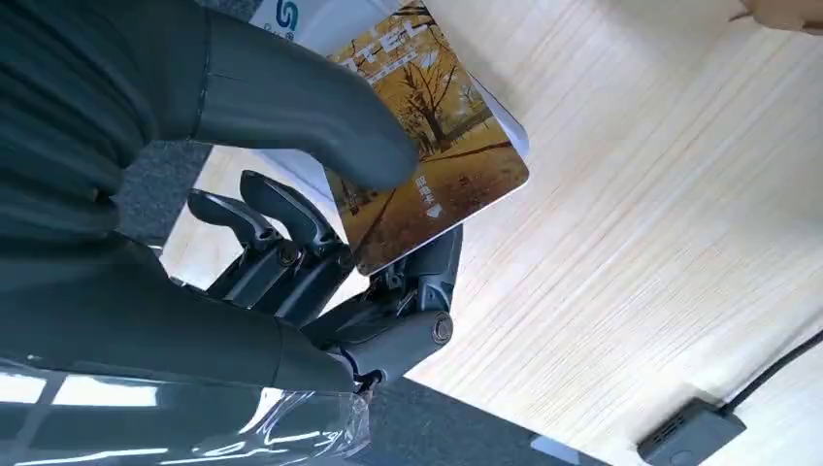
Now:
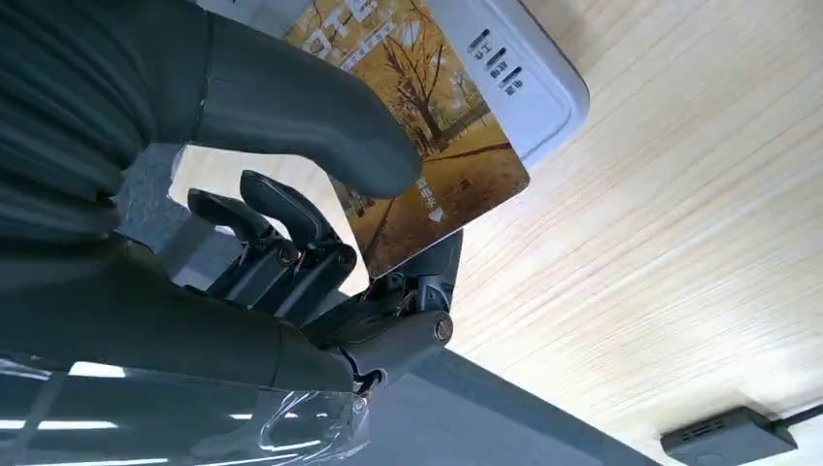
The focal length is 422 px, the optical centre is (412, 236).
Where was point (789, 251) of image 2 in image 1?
[693, 247]
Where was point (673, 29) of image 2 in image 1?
[575, 85]
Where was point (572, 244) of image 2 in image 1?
[529, 265]
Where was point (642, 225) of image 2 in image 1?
[582, 240]
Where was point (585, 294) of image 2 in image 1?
[547, 311]
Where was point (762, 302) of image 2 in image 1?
[685, 295]
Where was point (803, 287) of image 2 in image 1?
[710, 277]
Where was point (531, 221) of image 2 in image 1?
[494, 249]
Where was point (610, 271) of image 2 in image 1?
[564, 285]
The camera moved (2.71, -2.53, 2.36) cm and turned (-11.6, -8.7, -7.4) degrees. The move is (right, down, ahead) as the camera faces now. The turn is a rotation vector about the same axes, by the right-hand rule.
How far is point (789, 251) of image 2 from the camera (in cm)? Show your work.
In image 1: (693, 247)
Lens distortion: small
Corrected for the turn = (693, 247) rotated by (11.6, 8.7, 7.4) degrees = (801, 203)
Parallax in y = 203 − 251 = -48 px
Pixels from centre = 203 − 236 = -33 px
Depth = (focal length × move down − pixels from centre × move ahead) ÷ parallax = (422 × (-2.53) − (-33) × 2.36) ÷ (-48) = (-1067.66 − (-77.88)) ÷ (-48) = -989.78 ÷ (-48) = 20.6 cm
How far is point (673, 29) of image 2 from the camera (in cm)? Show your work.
In image 1: (575, 85)
Lens distortion: small
Corrected for the turn = (575, 85) rotated by (11.6, 8.7, 7.4) degrees = (704, -6)
Parallax in y = -6 − 29 = -35 px
Pixels from centre = -6 − 236 = -242 px
Depth = (focal length × move down − pixels from centre × move ahead) ÷ parallax = (422 × (-2.53) − (-242) × 2.36) ÷ (-35) = (-1067.66 − (-571.12)) ÷ (-35) = -496.54 ÷ (-35) = 14.2 cm
